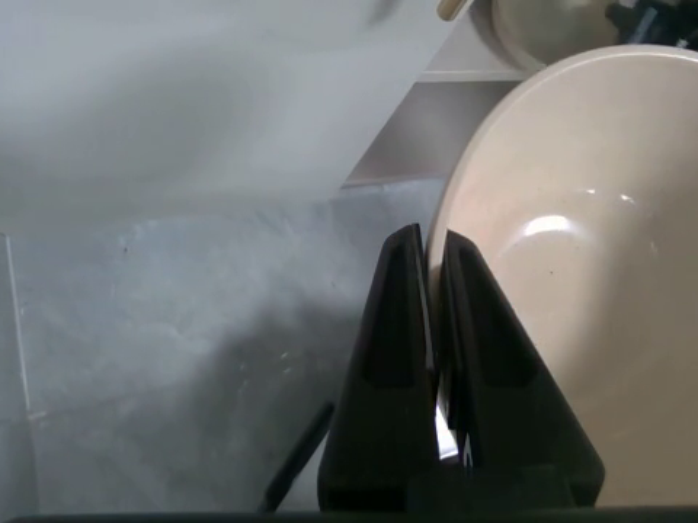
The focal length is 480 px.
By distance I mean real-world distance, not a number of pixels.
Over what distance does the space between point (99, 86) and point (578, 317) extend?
31.1cm

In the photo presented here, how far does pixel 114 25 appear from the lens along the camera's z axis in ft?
0.858

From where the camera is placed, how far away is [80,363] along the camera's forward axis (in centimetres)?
67.9

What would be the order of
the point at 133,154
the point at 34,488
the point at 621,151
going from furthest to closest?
the point at 34,488 → the point at 133,154 → the point at 621,151

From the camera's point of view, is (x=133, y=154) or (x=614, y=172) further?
(x=133, y=154)

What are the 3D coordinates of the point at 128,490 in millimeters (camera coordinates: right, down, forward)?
(-302, 317, 679)

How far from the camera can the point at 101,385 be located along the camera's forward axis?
68.3 centimetres

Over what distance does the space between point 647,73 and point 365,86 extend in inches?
10.79

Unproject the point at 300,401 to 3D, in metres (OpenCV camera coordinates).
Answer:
(-0.073, 0.219, 0.746)

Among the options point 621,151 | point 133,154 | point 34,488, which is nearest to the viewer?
point 621,151

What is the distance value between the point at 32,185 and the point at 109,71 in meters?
0.208

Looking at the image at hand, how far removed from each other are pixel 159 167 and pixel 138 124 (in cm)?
9.6

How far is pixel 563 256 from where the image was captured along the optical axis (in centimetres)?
17.2

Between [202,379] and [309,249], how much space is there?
0.833 feet

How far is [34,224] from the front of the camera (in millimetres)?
565

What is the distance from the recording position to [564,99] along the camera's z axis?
0.442 ft

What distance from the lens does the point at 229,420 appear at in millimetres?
719

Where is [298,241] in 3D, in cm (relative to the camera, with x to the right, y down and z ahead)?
(-7.8, -3.1, 77.9)

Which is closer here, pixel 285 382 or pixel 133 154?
pixel 133 154

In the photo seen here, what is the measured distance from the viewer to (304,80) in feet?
1.165

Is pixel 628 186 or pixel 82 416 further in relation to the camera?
pixel 82 416

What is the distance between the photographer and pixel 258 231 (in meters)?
0.764

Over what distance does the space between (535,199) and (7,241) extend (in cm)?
73.1
